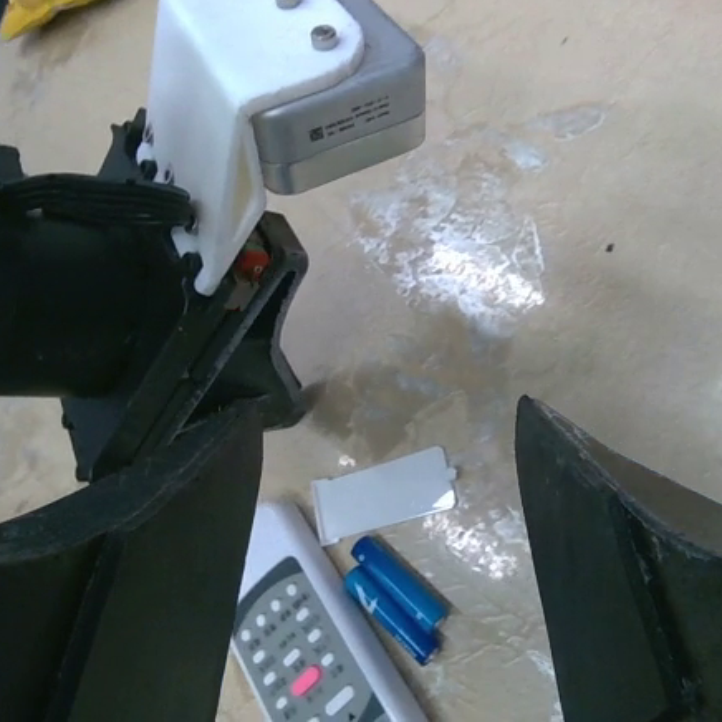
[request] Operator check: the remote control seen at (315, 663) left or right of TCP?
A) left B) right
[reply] A) left
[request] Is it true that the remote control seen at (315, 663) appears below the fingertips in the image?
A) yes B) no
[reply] A) yes
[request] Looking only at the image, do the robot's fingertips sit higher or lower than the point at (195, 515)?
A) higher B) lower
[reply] A) higher
